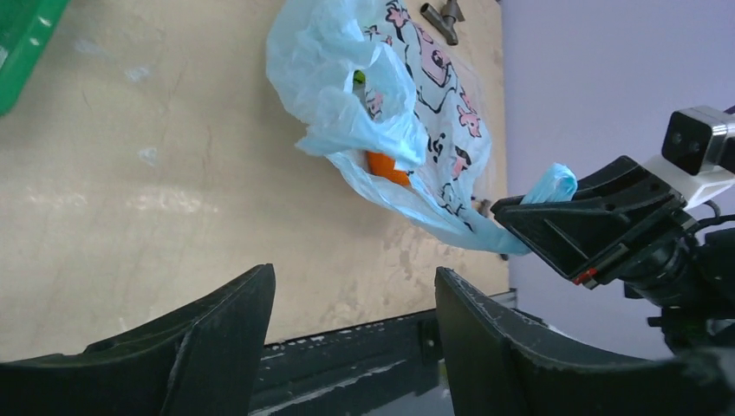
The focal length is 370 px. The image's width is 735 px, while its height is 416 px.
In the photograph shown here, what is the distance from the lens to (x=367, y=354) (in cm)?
49.7

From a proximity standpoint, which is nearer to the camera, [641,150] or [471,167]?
[471,167]

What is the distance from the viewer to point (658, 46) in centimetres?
73.0

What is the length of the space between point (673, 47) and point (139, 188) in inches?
36.59

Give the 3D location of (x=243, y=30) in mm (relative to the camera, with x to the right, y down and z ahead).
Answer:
(-137, -189, 387)

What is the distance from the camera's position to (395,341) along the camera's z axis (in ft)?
1.778

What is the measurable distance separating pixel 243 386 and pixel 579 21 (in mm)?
1001

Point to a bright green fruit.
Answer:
[359, 80]

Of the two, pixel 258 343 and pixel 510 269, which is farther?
pixel 510 269

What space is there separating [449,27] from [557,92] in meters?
0.334

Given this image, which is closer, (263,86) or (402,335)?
(263,86)

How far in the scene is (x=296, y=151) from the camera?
433mm

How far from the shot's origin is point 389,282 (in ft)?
1.798

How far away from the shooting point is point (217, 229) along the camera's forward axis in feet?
1.178

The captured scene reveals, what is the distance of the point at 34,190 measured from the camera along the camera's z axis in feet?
0.854

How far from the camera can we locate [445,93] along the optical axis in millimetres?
459

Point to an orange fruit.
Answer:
(387, 167)

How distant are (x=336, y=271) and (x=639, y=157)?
664mm

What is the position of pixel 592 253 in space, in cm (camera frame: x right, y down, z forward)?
(17.5, 3.4, 29.6)
